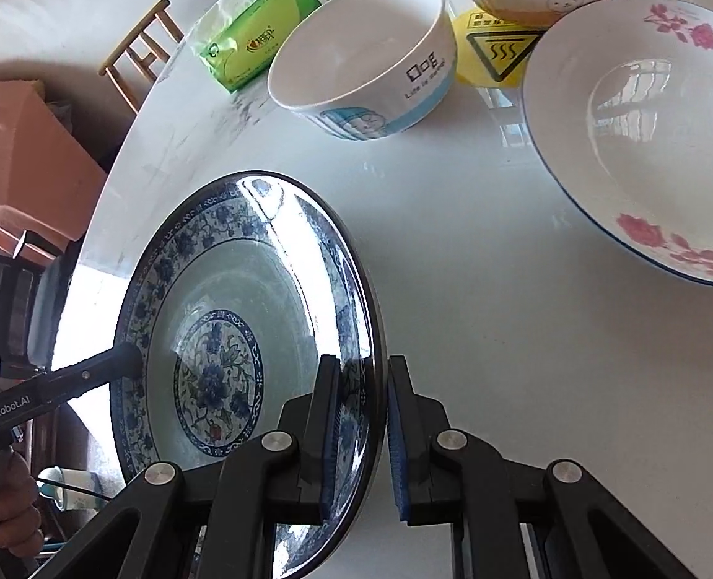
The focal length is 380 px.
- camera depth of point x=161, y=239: 20.3 centimetres
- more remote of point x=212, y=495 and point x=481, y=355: point x=481, y=355
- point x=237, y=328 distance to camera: 17.4 centimetres
